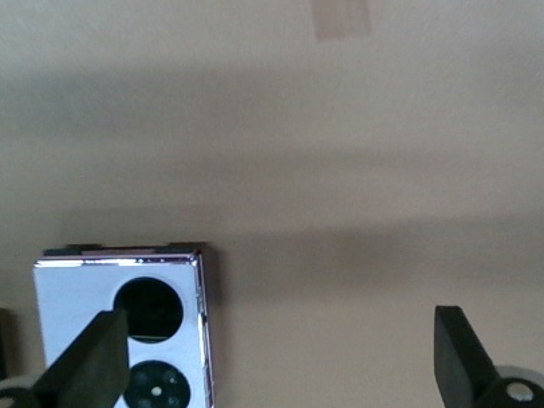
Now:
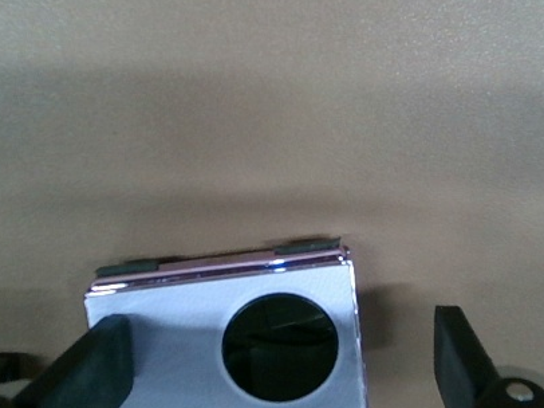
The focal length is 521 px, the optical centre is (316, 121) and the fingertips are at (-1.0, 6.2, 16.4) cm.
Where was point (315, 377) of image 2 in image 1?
[168, 331]
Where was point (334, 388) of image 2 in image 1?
[181, 339]
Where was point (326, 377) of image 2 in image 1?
[175, 331]
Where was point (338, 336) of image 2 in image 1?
[183, 306]
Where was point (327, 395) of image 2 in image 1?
[176, 343]
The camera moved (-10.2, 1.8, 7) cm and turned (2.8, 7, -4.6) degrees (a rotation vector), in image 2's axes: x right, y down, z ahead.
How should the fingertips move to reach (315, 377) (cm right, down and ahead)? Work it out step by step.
Same point in image 1: (168, 331)
Lens distortion: small
With the camera's turn undone = (168, 331) rotated by (-2.8, -7, 4.6) degrees = (73, 356)
Parallax in x = 73 - 315 = -242 px
Pixels from centre = 73 - 316 = -243 px
Depth = (focal length * move right - pixels from centre * move ahead) / parallax = (521 * (-10.2) - (-243) * 7) / (-242) = (-5314.2 - (-1701)) / (-242) = -3613.2 / (-242) = 14.9 cm
Right of the camera = (x - centre x) * depth / focal length = (315 - 316) * 14.9 / 521 = 0.0 cm
Down from the camera = (y - centre y) * depth / focal length = (377 - 121) * 14.9 / 521 = 7.3 cm
Offset = (right, down, depth) - fingertips = (0.0, 7.3, 14.9) - (-1.0, 6.2, 16.4) = (1.0, 1.1, -1.5) cm
Would the fingertips close on that exact spot? maybe
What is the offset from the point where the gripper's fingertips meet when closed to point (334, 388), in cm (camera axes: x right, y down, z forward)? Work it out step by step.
Same point in image 1: (181, 339)
Lens distortion: small
With the camera's turn undone = (181, 339) rotated by (-2.8, -7, 4.6) degrees = (87, 365)
Parallax in x = 87 - 334 = -247 px
Pixels from centre = 87 - 316 = -229 px
Depth = (focal length * move right - pixels from centre * move ahead) / parallax = (521 * (-10.2) - (-229) * 7) / (-247) = (-5314.2 - (-1603)) / (-247) = -3711.2 / (-247) = 15.0 cm
Right of the camera = (x - centre x) * depth / focal length = (334 - 316) * 15.0 / 521 = 0.5 cm
Down from the camera = (y - centre y) * depth / focal length = (388 - 121) * 15.0 / 521 = 7.7 cm
Offset = (right, down, depth) - fingertips = (0.5, 7.7, 15.0) - (-1.0, 6.2, 16.4) = (1.5, 1.5, -1.4) cm
Would the fingertips close on that exact spot? maybe
